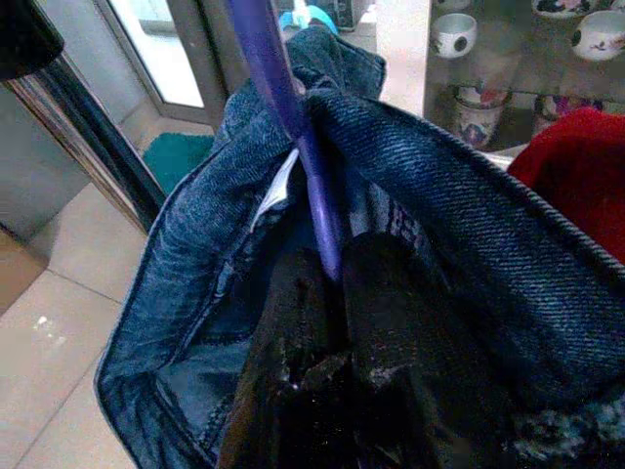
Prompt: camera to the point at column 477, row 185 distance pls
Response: 74 mm

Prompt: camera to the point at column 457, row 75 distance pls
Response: 492 mm

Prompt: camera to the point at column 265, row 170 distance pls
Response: 99 mm

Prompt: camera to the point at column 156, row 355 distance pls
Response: 136 mm

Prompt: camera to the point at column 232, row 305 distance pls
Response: 128 mm

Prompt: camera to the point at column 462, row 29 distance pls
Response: 452 mm

